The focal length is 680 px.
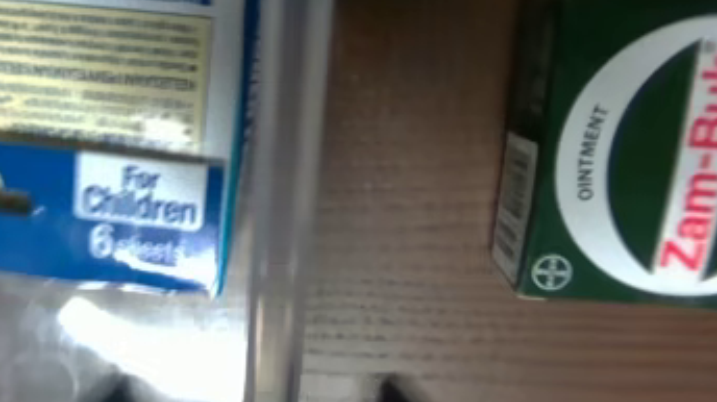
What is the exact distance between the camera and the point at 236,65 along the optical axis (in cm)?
12.2

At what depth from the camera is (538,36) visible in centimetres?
14.7

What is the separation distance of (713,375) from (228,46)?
0.148 m

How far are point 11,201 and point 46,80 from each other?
0.026 metres

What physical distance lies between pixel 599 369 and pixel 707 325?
0.028m

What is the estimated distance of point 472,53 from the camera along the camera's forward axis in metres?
0.160

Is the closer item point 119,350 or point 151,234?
point 151,234

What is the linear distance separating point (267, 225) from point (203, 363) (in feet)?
0.139

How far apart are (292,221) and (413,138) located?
0.117ft

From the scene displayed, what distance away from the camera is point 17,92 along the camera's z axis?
4.66 inches

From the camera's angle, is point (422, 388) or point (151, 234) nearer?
point (151, 234)

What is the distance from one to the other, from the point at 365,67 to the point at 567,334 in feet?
0.277

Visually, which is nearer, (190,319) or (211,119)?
(211,119)

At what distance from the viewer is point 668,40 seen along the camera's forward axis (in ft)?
0.448

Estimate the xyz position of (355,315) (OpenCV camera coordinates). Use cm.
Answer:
(-0.2, 2.9, 17.6)

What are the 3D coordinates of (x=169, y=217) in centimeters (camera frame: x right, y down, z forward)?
(-3.7, 0.3, 12.9)

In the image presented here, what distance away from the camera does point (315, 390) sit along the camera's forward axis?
181mm

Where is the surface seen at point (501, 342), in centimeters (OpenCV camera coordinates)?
(3.5, 3.6, 18.0)

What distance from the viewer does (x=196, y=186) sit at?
12.8 centimetres

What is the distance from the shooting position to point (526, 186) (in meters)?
0.148

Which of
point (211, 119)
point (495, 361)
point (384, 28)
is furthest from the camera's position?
point (495, 361)

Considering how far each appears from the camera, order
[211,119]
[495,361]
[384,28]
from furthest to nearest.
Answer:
1. [495,361]
2. [384,28]
3. [211,119]

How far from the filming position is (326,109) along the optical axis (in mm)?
162
